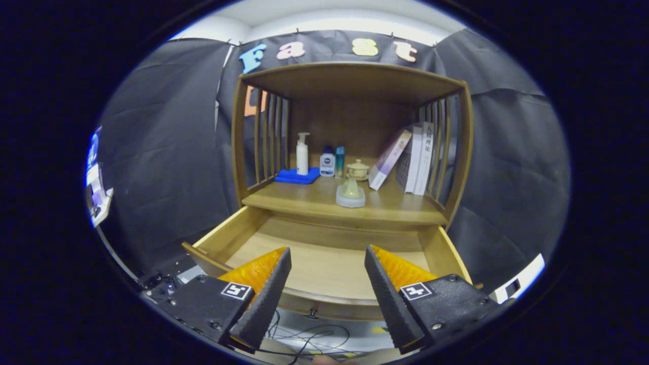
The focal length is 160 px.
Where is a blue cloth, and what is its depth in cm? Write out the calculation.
Pixel: (287, 176)
Opposite edges: (278, 175), (319, 175)
Apparent size = 319 - 278 = 41 px
Real size ≈ 15.3 cm
Depth = focal length × real size / apparent size = 160 × 15.3 / 41 = 59.7 cm
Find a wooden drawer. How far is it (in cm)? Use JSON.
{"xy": [327, 287], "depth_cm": 26.6}
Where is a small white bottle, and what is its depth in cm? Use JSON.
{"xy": [327, 158], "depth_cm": 63.4}
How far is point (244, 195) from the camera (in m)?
0.41
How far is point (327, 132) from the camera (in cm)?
63.1
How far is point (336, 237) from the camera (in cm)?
43.8
